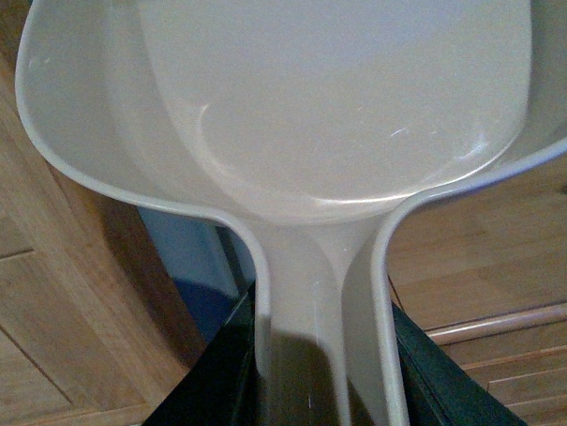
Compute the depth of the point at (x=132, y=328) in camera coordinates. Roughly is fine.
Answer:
331 millimeters.
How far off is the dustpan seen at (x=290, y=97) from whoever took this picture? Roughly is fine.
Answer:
170 millimeters.
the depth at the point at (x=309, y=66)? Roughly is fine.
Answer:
170 millimeters.
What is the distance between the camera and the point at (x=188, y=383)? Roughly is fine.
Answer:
64 millimeters.
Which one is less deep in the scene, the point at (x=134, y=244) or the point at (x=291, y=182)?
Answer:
The point at (x=291, y=182).
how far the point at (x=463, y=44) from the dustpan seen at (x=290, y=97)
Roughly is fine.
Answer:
77 millimeters.
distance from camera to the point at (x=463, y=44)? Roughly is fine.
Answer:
159 millimeters.
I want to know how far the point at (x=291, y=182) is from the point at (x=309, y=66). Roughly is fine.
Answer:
55 millimeters.
